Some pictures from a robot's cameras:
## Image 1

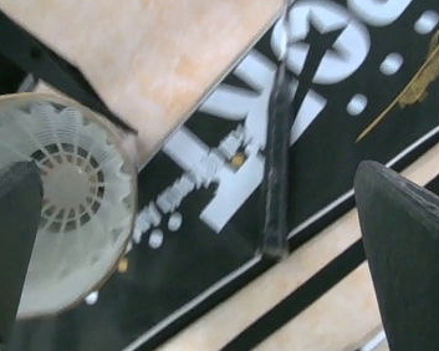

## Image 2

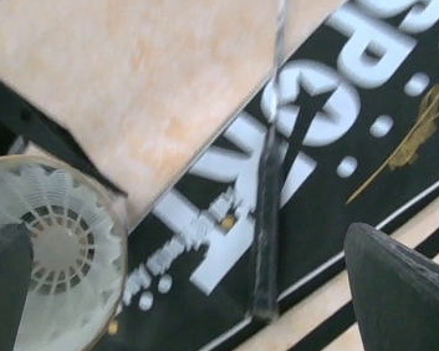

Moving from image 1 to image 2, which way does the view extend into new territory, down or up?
up
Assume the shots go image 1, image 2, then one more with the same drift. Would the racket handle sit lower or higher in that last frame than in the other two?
lower
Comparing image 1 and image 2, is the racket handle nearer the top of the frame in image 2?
no
